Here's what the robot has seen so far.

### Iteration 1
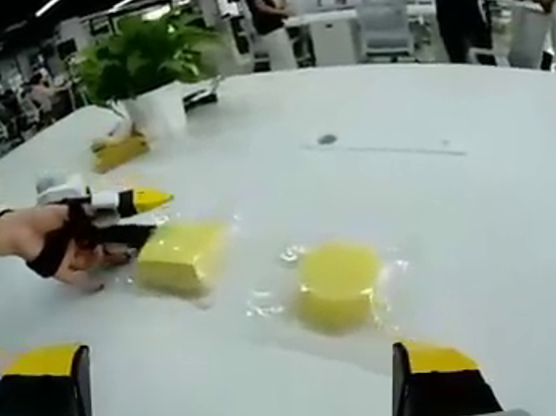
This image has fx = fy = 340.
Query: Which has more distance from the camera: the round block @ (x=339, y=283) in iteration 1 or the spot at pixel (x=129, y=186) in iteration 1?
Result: The spot at pixel (x=129, y=186) in iteration 1 is deeper.

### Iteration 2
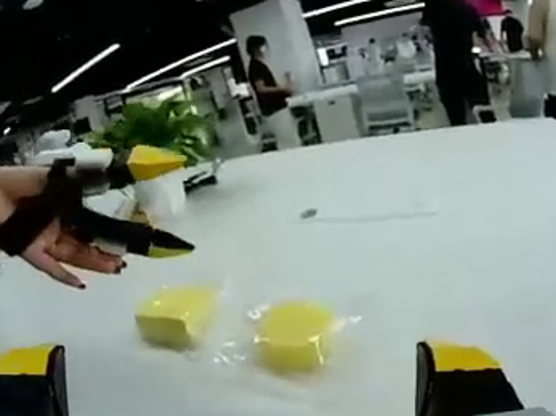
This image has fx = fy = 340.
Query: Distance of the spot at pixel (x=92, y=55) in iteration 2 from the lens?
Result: About 4.464m.
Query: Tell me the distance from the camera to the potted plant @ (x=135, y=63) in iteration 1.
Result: About 0.609m.

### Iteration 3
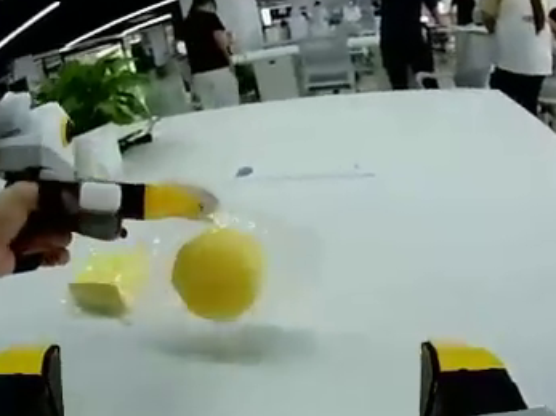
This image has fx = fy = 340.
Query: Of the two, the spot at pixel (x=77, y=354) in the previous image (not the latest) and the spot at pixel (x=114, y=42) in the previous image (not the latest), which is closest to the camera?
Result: It's the spot at pixel (x=77, y=354) in the previous image (not the latest).
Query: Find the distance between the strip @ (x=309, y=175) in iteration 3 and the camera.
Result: Approximately 0.587m.
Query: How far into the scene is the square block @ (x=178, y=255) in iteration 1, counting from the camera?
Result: Estimated at 0.350m.
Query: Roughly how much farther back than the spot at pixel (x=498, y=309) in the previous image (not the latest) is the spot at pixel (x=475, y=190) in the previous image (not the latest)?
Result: 0.259m farther.
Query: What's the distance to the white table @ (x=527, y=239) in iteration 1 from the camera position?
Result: Somewhere near 0.305m.
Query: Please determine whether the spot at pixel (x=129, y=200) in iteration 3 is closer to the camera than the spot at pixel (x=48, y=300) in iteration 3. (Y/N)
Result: Y
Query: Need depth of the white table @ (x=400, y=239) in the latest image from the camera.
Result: About 0.389m.
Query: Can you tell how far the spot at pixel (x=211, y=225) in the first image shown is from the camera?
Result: Depth: 0.387m.
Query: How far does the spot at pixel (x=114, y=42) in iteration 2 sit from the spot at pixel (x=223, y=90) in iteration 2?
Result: 2.001m or so.
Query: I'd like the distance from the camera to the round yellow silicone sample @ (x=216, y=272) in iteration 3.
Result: That's 0.255m.
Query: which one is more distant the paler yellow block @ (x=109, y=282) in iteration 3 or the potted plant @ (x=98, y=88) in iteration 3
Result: The potted plant, by depth.
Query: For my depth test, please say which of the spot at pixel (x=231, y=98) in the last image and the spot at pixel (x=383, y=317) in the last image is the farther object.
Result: The spot at pixel (x=231, y=98) in the last image, it's more distant.
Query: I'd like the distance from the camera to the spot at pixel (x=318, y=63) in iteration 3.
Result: Its depth is about 2.972m.
